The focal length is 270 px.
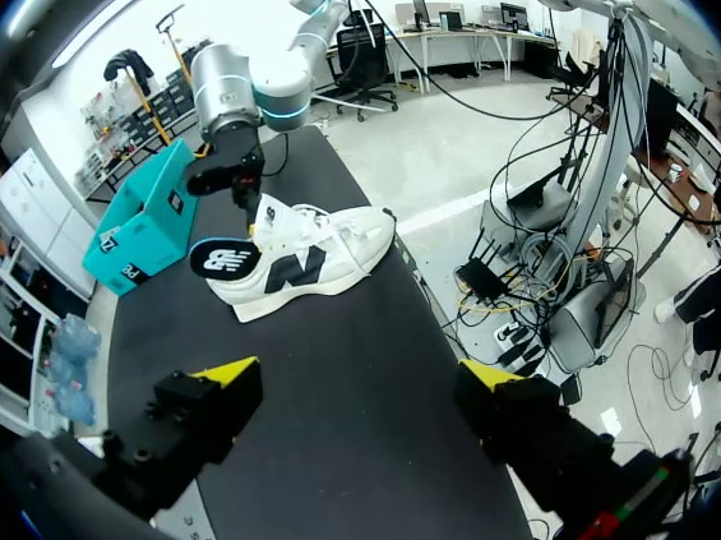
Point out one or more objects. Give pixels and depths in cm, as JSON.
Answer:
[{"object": "white shoe", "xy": [312, 257], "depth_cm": 35.6}, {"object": "insole", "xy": [223, 258], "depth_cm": 30.9}]

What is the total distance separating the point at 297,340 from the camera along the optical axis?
1.180 ft

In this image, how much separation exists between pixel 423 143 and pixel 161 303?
2.04 m

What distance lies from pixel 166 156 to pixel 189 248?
0.40 metres

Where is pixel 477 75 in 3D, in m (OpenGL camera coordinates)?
(1.648, 2.686, -2.750)

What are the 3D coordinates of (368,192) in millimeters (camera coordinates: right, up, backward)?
(51, 507, -1703)

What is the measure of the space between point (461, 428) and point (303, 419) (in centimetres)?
19.1

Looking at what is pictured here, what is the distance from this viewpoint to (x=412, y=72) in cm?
283.0

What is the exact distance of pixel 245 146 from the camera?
307 millimetres

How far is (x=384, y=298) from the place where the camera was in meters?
0.37

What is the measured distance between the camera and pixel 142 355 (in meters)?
0.39

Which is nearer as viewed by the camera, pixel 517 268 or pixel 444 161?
pixel 517 268

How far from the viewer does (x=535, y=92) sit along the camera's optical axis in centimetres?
237.8

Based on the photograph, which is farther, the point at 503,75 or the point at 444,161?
the point at 503,75

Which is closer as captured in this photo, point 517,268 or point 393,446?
point 393,446

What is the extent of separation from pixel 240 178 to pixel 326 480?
15.43 inches

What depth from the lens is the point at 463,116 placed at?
2110mm

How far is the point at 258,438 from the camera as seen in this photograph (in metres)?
0.28
